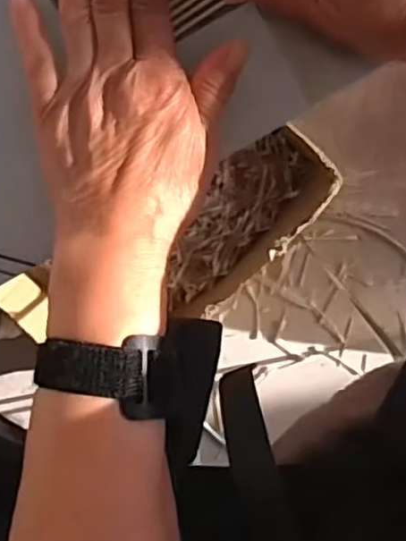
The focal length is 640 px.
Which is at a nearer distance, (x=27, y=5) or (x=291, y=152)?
(x=27, y=5)

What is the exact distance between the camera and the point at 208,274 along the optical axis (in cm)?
74.4

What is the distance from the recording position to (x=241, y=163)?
734 millimetres

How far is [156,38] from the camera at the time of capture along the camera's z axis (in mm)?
304

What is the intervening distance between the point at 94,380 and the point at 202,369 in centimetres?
7.7

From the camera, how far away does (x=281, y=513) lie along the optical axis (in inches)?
12.94

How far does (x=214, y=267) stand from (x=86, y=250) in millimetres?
449

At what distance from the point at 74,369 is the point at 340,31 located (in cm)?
19.3

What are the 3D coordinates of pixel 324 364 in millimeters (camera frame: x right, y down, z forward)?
(157, 120, 868)

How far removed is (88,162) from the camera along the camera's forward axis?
0.302 m

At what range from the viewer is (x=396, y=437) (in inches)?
14.32

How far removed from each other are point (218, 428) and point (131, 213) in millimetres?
632

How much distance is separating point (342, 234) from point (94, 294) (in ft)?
1.897

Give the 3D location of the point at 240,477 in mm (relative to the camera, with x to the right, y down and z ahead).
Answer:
(19, 109, 358)

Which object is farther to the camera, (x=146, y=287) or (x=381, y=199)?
(x=381, y=199)

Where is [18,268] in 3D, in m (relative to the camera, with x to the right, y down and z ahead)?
(-0.104, -0.001, 0.356)

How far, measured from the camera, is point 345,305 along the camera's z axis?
839 mm

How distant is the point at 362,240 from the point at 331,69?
0.514 m

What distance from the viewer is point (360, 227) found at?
81.8 centimetres

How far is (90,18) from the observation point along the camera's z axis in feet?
0.979

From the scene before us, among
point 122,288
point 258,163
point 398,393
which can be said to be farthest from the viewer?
point 258,163

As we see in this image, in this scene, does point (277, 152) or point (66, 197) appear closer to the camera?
point (66, 197)

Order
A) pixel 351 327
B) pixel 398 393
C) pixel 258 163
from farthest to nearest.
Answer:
pixel 351 327, pixel 258 163, pixel 398 393
